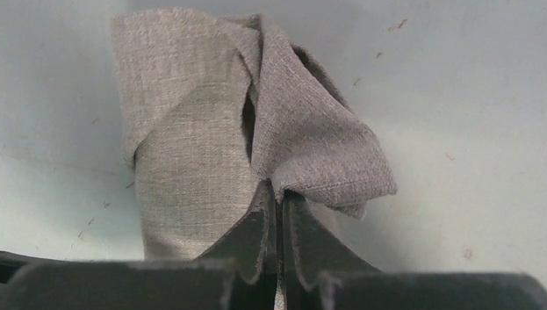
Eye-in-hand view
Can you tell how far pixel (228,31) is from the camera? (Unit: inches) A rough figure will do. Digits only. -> 7
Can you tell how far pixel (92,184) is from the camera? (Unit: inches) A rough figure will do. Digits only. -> 8
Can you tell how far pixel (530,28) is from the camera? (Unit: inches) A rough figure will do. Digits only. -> 6
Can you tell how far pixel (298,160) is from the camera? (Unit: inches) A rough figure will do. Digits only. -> 6
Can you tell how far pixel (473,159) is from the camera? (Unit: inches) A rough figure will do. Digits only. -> 7
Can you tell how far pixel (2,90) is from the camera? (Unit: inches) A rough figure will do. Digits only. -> 8
